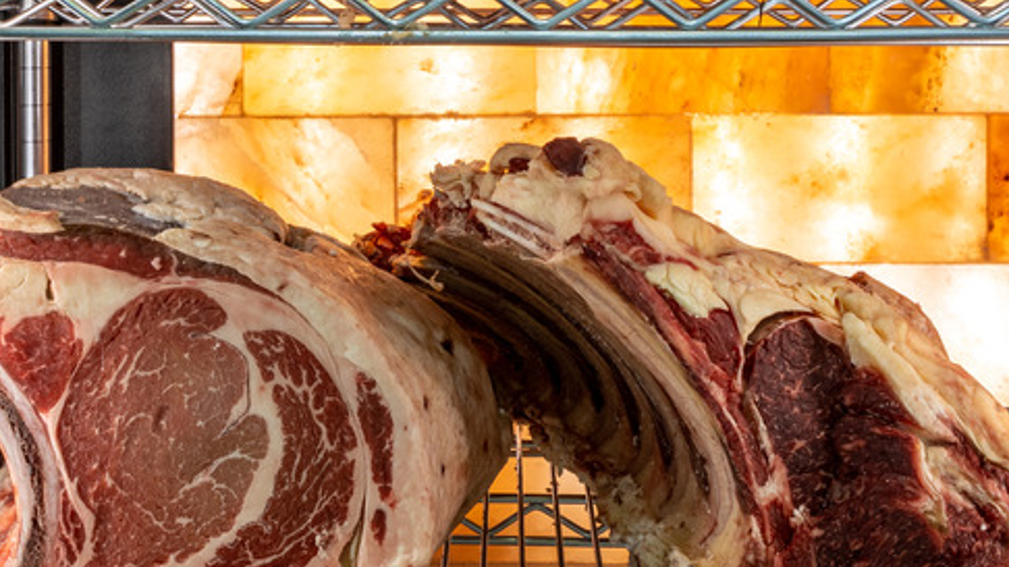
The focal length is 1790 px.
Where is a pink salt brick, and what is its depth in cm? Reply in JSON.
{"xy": [846, 185], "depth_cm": 128.9}
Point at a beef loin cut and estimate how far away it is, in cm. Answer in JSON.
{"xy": [777, 433], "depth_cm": 81.6}
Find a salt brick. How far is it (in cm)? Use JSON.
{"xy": [976, 79], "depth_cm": 127.9}
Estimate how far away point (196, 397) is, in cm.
82.5
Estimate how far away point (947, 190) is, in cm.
128.8
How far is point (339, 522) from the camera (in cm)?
84.0
